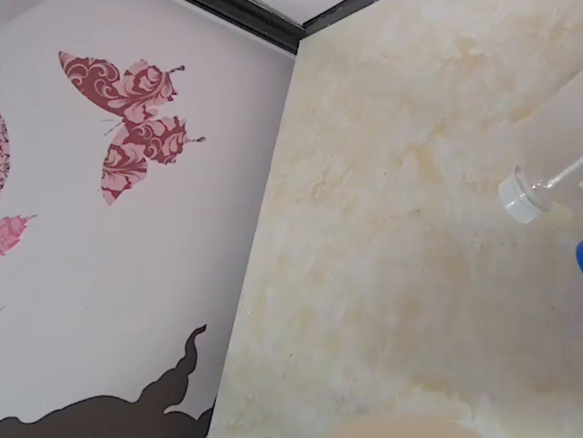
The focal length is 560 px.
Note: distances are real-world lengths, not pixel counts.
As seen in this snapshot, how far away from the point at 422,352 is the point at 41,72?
0.535 meters

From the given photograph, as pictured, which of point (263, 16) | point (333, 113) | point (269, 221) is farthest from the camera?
point (263, 16)

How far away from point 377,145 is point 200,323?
14.54 inches

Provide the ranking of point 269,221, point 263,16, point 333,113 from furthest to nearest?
point 263,16 → point 269,221 → point 333,113

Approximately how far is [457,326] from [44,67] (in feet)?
1.820

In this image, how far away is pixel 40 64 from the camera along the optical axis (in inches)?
27.49

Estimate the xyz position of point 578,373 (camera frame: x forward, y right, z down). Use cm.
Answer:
(31.0, 16.8, 8.4)

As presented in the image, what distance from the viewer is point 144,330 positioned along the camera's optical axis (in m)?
0.760

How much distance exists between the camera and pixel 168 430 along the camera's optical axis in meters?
0.775

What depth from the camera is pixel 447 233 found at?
1.417 ft

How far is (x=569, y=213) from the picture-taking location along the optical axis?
33.7 cm

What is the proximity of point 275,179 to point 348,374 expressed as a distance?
0.294 meters

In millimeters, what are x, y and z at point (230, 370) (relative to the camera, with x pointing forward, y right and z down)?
(709, -65, 167)

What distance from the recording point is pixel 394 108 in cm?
53.8

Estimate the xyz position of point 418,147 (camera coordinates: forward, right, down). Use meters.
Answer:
(0.488, 0.116, -0.061)

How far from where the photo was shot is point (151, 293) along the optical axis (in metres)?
0.762

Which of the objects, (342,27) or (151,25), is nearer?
(342,27)

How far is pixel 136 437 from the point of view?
0.757 m

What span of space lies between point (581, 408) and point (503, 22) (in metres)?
0.282

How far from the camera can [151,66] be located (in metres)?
0.755

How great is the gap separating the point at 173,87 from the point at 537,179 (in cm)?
56.6

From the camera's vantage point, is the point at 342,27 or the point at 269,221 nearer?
the point at 342,27
